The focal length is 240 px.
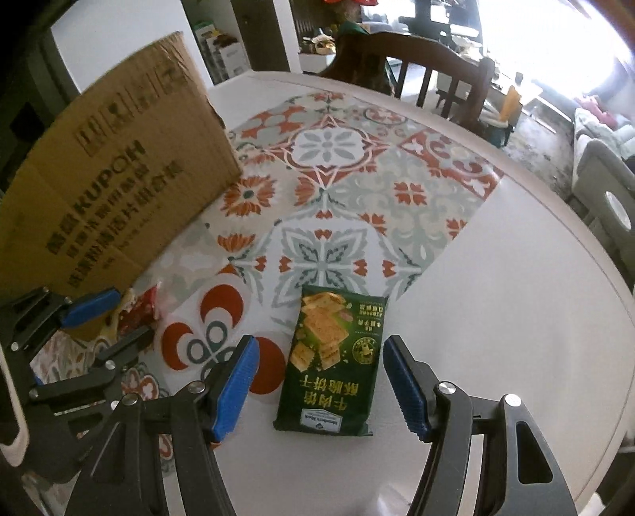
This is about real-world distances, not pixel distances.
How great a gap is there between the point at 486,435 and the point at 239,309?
150mm

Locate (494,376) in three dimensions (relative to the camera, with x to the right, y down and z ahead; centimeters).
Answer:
(10.3, 6.2, 10.9)

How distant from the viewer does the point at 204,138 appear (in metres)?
0.154

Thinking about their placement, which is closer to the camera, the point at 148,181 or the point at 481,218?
the point at 148,181

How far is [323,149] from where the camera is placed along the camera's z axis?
0.700 feet

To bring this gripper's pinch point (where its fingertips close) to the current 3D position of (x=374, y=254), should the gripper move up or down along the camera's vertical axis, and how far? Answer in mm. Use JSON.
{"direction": "up", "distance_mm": 49}

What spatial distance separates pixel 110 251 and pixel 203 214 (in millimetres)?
91

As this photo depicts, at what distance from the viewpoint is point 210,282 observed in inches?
6.45

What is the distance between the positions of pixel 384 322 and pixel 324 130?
20.6cm

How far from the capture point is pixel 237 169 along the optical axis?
0.201 meters

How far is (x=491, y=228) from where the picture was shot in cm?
15.3

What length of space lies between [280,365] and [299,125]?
24.7 cm

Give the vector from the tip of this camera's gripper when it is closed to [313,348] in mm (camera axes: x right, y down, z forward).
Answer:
(-5, 2, -7)

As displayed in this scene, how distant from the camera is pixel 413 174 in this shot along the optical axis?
0.606ft

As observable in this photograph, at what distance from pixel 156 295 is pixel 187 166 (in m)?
0.106

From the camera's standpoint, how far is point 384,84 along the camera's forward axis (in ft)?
1.430

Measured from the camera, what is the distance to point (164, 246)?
0.182 metres

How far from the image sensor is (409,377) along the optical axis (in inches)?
3.26

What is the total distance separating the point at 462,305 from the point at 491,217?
0.085m

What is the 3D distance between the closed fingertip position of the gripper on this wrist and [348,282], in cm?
4.1

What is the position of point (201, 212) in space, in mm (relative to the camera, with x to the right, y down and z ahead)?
(-108, -55, 198)

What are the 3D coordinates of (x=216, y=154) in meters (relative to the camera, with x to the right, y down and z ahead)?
(-0.087, -0.098, 0.172)

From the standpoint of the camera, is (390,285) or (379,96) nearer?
(390,285)

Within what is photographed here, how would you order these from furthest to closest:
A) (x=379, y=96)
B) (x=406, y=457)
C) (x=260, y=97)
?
1. (x=260, y=97)
2. (x=379, y=96)
3. (x=406, y=457)

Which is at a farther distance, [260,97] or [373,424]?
[260,97]

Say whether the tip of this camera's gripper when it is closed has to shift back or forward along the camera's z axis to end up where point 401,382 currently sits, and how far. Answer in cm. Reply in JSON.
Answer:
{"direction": "back", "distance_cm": 4.0}

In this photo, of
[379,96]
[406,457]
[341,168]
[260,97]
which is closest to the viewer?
[406,457]
